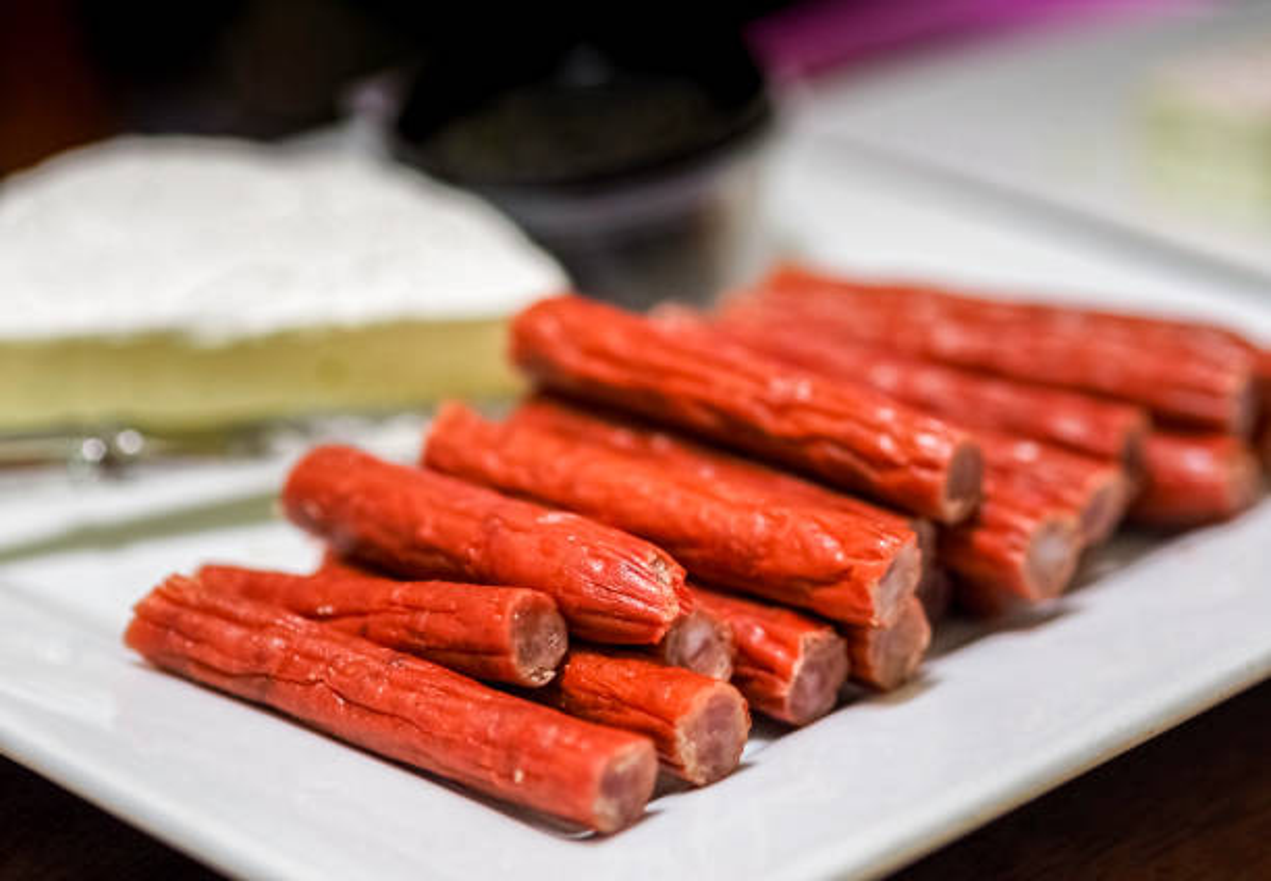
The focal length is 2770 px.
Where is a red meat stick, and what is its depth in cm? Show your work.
Location: (395, 703)
Opposite edges: (138, 611), (648, 794)
Size in the image = sqrt((648 - 138)^2 + (794 - 611)^2) = 542 px
Physical size ≈ 7.8 cm
Depth = focal length * physical size / size in the image = 2770 * 7.8 / 542 = 39.9 cm
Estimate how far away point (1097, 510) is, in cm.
45.7
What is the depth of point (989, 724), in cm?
40.0
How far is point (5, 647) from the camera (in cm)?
43.3
